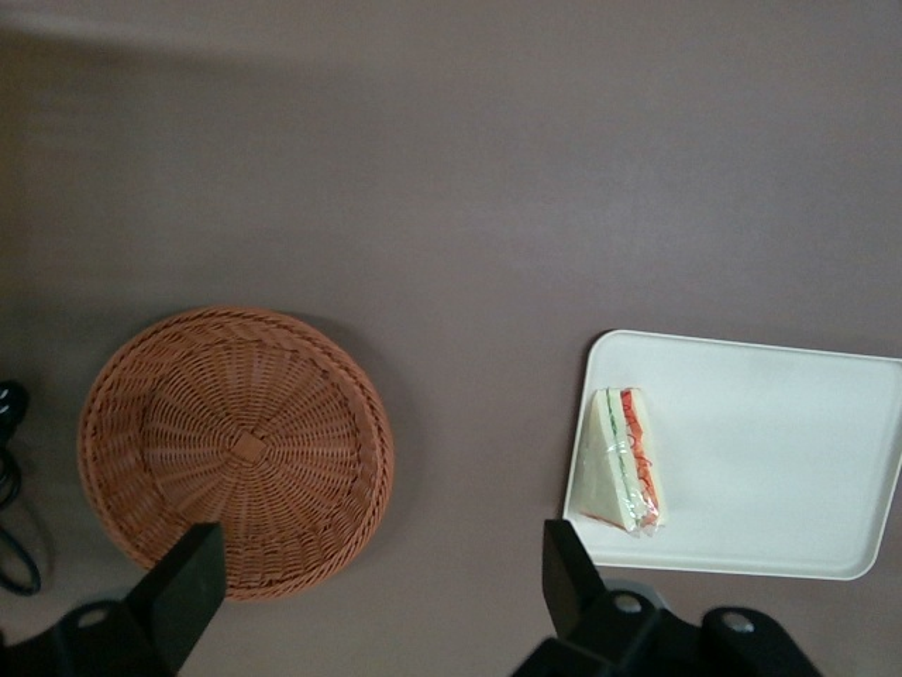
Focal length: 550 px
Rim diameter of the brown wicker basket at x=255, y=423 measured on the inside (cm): 27
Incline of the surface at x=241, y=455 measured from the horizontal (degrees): 3
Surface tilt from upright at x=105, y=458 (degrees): 31
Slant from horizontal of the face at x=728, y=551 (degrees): 0
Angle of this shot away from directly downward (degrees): 10
